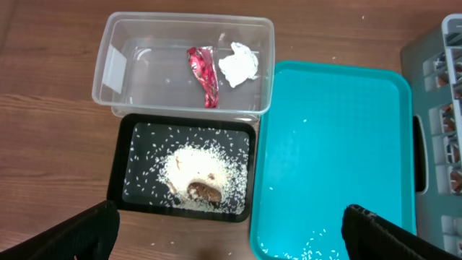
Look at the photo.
The sideways correction needed to align the end effector with the red wrapper at (199,53) is 68 mm to the left.
Relative to the gripper, the black tray at (133,119) is on the left.
The distance between the camera and the black tray at (133,119) comes out to 480 mm.
The forward offset of the red wrapper at (199,53) from the gripper's fingertips along the gripper's axis is 445 mm.
